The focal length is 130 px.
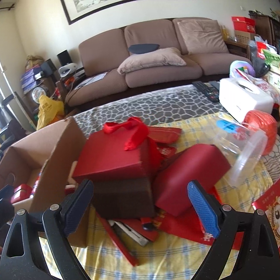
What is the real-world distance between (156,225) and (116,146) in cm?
15.1

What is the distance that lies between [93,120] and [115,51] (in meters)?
1.234

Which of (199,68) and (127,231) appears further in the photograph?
(199,68)

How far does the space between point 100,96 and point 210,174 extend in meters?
1.102

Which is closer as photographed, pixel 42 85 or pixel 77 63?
pixel 42 85

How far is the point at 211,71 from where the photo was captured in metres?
0.901

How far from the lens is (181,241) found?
0.545 feet

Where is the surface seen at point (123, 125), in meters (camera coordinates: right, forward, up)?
(-0.030, 0.239, 0.026)

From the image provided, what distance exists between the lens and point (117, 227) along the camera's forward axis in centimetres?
20.8

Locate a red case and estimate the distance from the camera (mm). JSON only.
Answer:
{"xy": [189, 176], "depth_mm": 169}

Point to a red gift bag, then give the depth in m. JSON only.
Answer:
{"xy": [113, 157], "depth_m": 0.195}

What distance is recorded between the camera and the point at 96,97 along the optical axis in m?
1.077

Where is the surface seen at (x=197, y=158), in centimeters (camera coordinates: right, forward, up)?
(7.8, 16.8, -2.4)

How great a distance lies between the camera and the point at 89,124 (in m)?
0.530

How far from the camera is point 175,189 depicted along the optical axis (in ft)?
0.572

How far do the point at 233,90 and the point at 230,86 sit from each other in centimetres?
1.6

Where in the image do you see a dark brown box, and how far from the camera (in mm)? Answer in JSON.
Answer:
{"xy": [124, 198], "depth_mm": 173}

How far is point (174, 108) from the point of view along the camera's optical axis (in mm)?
455

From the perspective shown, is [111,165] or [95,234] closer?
[111,165]

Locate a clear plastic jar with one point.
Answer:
[240, 149]

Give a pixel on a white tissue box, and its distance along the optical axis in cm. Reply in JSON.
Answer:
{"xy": [245, 97], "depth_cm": 25.8}

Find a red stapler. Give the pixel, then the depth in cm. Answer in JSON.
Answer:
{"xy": [117, 241], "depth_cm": 16.8}

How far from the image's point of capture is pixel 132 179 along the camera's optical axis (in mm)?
183
